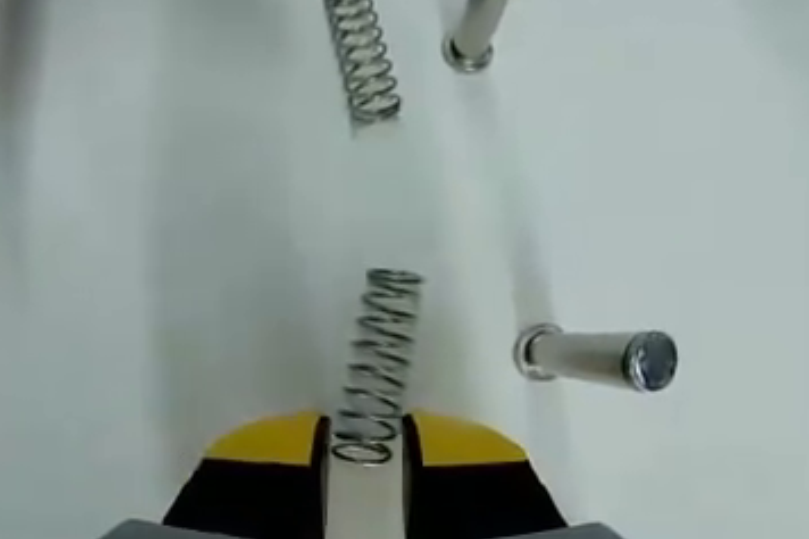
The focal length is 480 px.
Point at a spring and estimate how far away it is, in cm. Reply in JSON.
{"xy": [367, 421], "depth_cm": 12.2}
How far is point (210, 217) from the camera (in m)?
0.138
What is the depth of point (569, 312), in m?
0.130
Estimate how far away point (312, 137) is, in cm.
14.4
